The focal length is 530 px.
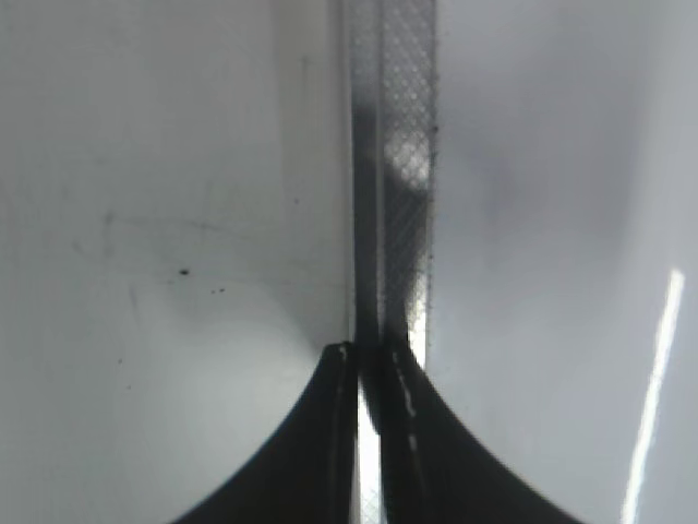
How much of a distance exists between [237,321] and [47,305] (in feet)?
0.123

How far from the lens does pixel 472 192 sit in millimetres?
106

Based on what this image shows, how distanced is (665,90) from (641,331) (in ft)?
0.170

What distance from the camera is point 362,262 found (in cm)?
11.0

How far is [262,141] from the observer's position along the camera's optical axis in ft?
0.331

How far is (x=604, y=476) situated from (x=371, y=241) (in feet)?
0.281

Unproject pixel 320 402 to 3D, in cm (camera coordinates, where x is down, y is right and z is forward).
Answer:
(2.7, -0.5, 9.1)

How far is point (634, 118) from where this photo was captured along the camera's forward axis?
10.4cm

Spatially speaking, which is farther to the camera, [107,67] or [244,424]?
[244,424]

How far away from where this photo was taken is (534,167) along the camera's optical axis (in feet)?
0.347

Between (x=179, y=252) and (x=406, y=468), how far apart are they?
6.1 cm

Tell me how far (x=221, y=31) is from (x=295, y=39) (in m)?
0.013

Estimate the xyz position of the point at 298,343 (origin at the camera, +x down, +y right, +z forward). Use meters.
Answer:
(0.021, -0.011, 0.116)

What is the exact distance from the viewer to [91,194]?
0.335ft

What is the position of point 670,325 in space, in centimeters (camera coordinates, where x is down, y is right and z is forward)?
(1.8, 7.1, 12.1)

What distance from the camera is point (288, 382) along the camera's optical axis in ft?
0.391

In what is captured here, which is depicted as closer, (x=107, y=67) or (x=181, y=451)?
(x=107, y=67)

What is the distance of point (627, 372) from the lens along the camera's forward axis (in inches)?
4.87

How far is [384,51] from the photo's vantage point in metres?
0.096

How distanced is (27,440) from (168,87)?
84 mm
